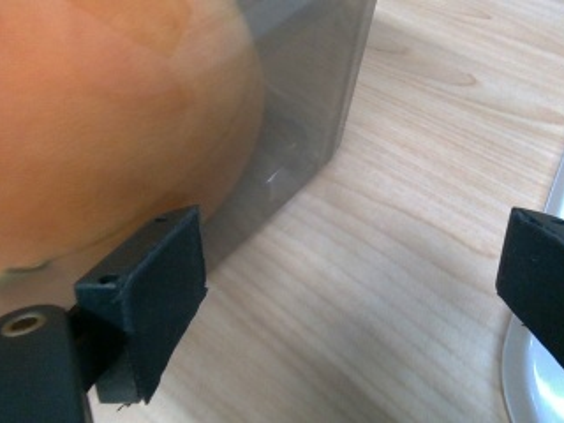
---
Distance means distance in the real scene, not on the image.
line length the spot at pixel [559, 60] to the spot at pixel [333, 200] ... 164 mm
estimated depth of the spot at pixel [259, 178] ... 138 mm
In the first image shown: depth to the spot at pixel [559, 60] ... 205 mm
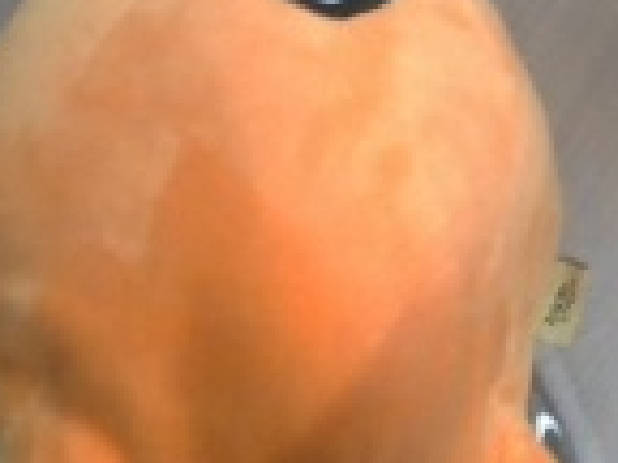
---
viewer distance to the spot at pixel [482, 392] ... 169 mm
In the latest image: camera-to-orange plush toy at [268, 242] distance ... 145 mm
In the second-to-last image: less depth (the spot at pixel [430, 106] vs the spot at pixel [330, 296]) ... The spot at pixel [330, 296]
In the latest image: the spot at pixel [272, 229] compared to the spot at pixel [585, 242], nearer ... The spot at pixel [272, 229]
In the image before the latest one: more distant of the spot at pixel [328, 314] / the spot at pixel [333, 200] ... The spot at pixel [333, 200]
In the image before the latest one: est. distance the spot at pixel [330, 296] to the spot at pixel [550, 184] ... 114 mm
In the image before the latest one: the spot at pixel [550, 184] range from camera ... 162 mm
